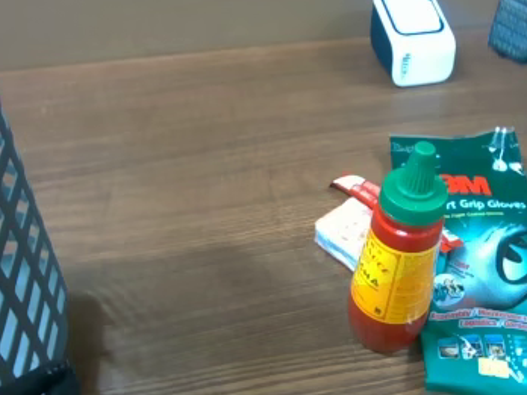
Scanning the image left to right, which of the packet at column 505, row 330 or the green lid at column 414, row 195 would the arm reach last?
the packet
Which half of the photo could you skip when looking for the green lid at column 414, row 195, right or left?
left
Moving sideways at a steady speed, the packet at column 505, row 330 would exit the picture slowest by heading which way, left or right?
left
